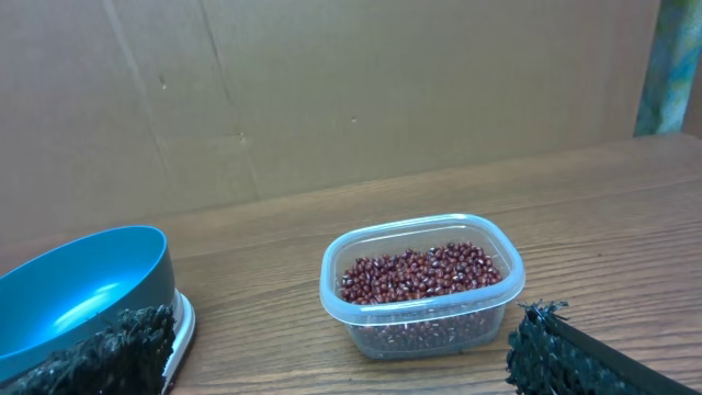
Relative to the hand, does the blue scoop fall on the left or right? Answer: Left
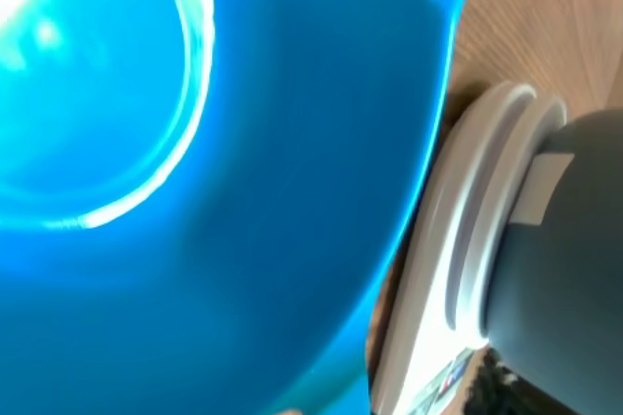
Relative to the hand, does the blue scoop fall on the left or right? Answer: Left
